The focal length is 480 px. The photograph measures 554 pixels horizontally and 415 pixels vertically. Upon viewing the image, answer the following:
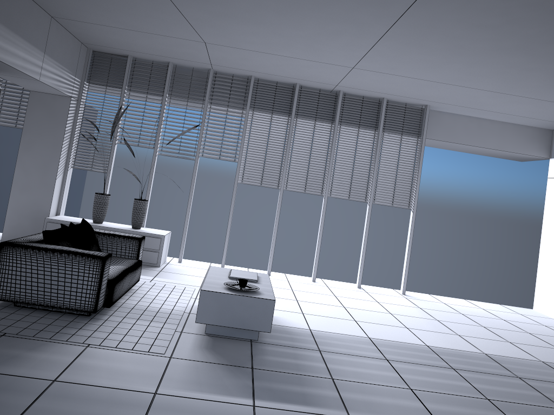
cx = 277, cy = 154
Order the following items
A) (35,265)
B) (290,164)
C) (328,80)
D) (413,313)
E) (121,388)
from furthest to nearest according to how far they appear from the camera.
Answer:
(290,164), (328,80), (413,313), (35,265), (121,388)

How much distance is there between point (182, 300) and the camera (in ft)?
16.8

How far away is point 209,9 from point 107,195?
11.1ft

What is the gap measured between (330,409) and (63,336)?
2033 millimetres

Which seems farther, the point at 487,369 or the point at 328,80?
the point at 328,80

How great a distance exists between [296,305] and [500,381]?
2.34 meters

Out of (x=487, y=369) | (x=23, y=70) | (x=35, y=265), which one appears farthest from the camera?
(x=23, y=70)

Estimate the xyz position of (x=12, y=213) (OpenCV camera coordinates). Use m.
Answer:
(-3.84, 0.86, 6.92)

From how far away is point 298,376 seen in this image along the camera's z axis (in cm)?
349

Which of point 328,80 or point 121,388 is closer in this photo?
point 121,388

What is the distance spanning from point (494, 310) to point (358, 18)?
17.3ft

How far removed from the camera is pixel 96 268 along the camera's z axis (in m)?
4.01

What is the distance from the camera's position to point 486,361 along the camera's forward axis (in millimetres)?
4609

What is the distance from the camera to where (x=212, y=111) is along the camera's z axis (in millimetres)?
7607

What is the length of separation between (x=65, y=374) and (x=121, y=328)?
0.98m

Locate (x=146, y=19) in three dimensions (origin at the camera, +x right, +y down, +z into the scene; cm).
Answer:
(-151, -158, 554)

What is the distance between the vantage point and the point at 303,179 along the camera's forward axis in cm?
763

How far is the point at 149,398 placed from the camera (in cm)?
281

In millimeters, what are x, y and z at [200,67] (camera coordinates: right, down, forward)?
(-1201, -1381, 7535)

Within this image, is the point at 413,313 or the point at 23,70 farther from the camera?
the point at 413,313

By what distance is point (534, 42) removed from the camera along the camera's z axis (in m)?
4.46

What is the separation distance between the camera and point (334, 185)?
765cm

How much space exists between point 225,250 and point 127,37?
135 inches
